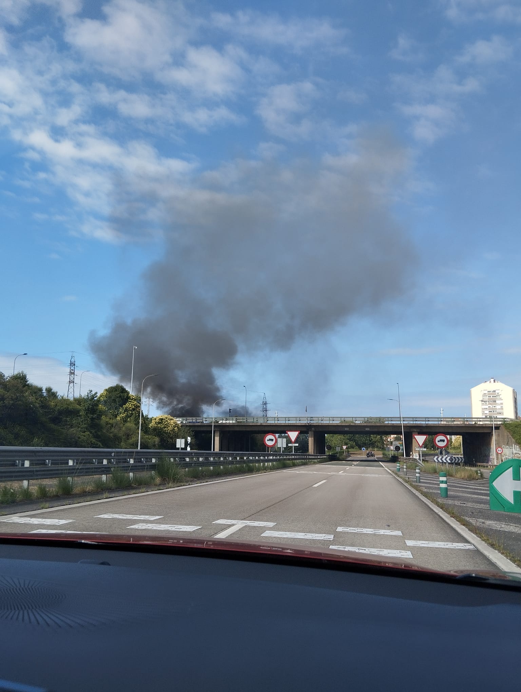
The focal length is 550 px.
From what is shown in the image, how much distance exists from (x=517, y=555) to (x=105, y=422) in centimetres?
6229

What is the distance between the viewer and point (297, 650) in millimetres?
2010

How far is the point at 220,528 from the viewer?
9281 mm

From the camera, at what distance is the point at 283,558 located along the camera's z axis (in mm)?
3232

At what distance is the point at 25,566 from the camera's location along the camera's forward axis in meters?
3.04

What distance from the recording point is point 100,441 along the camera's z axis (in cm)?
6059

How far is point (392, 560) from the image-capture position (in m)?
3.40

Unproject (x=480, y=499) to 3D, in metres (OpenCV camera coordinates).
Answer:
(7.33, 5.10, 18.33)

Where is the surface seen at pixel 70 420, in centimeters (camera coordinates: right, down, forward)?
(-2019, 789, 5834)

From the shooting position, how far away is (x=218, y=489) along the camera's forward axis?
1847 centimetres

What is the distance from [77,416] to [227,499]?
162ft

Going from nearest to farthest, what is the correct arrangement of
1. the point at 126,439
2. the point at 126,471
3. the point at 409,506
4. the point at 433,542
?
the point at 433,542
the point at 409,506
the point at 126,471
the point at 126,439

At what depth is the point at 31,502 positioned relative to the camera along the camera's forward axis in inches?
495

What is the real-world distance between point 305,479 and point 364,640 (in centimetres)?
2576

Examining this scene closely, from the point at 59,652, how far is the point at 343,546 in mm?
6489

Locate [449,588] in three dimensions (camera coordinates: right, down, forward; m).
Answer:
(0.98, 1.26, 2.86)

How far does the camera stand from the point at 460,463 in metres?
37.6

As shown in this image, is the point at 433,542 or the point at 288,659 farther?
the point at 433,542

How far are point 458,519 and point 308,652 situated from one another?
37.2 ft

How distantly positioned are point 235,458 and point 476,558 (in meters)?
28.0

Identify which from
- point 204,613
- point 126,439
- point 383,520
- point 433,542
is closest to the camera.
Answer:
point 204,613

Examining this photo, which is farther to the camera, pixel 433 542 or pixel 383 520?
pixel 383 520

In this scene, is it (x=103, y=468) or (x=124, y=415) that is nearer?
(x=103, y=468)
